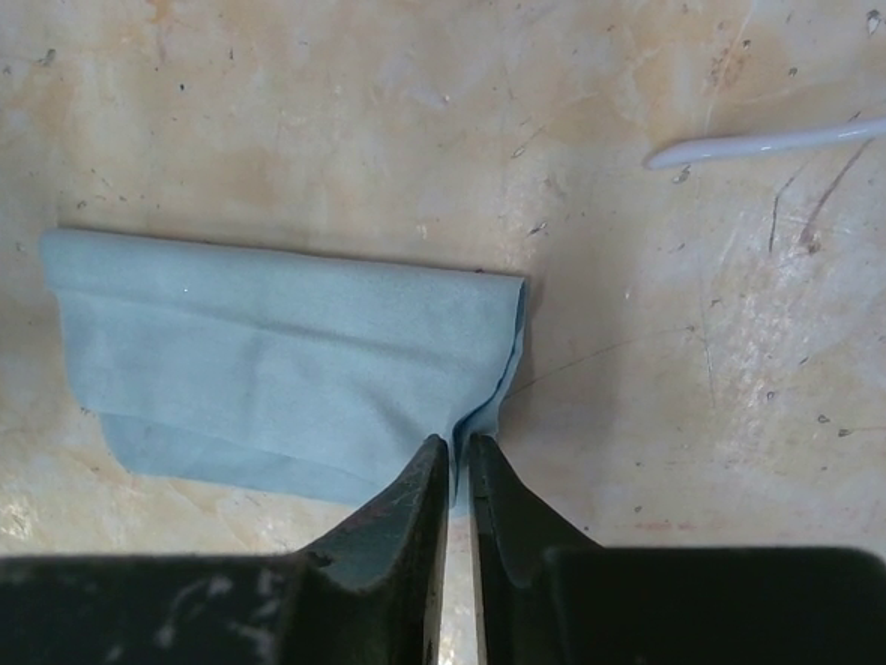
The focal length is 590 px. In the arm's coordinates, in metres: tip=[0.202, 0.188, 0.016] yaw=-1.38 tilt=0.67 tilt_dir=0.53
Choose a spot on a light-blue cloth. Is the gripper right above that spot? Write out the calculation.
Light-blue cloth: pixel (277, 371)
Going straight down, the gripper lands at: (468, 434)
Offset right in the image ≈ -0.053 m
Offset up in the image ≈ 0.014 m
Image right, in the arm's axes = (cos(yaw), sin(yaw)) = (cos(-1.38), sin(-1.38)) = (0.190, -0.982)
Image up, in the arm's axes = (-sin(yaw), cos(yaw)) = (0.982, 0.190)
Move = offset right · image right + offset up · image up = -0.053 · (0.190, -0.982) + 0.014 · (0.982, 0.190) = (0.004, 0.055) m
Target = tip + move = (0.202, 0.188) + (0.004, 0.055) = (0.206, 0.243) m
Distance to move = √(0.004² + 0.055²) = 0.055 m
Lined up (within 0.02 m)? 0.055 ≥ 0.02, so no
